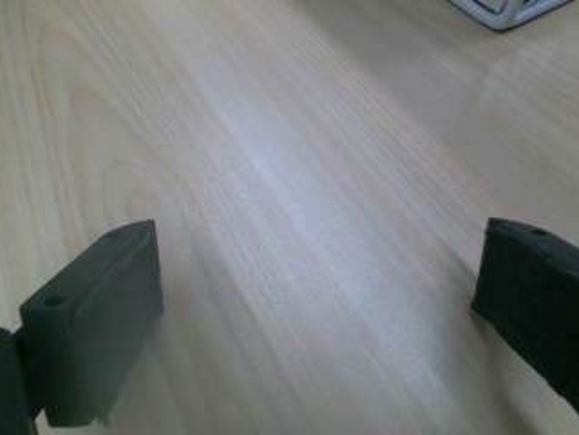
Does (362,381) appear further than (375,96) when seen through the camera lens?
No

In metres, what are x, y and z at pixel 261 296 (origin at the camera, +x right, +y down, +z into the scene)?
(-0.009, 0.026, 0.130)

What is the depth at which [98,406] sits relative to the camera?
0.07 m

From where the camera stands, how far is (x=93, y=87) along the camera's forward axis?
0.577ft

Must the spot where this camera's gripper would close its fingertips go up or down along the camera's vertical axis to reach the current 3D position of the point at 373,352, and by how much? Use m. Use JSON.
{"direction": "down", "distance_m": 0.035}

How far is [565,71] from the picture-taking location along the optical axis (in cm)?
18.7

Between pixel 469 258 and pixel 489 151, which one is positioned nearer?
pixel 469 258

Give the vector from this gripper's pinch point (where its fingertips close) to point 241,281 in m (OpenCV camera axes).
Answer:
(-0.023, 0.015, 0.020)

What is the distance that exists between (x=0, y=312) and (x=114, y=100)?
3.79 inches

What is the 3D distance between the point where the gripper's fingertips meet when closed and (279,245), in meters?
0.03

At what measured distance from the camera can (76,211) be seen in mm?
145

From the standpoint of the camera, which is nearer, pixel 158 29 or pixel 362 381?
pixel 362 381

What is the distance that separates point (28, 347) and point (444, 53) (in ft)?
0.66

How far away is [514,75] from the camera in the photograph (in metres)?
0.18

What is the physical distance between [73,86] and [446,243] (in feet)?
0.56

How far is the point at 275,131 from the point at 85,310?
117 mm

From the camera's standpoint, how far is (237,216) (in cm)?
14.5

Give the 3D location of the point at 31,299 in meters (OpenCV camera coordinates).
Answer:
(-0.042, 0.013, 0.063)

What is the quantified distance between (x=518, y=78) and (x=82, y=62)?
20.5 cm

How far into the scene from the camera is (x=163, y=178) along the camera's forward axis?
0.500 ft

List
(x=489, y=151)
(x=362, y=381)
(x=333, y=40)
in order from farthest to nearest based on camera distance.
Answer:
1. (x=333, y=40)
2. (x=489, y=151)
3. (x=362, y=381)

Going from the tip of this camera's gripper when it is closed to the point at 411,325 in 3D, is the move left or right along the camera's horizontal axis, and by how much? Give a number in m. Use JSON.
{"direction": "right", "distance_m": 0.032}

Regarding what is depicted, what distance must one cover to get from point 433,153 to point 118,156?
128 mm

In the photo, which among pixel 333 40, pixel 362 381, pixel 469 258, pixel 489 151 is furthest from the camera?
pixel 333 40

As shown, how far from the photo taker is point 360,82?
0.18 m

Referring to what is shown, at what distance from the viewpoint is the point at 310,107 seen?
173 mm

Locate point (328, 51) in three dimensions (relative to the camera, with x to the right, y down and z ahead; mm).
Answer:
(19, -81, 191)
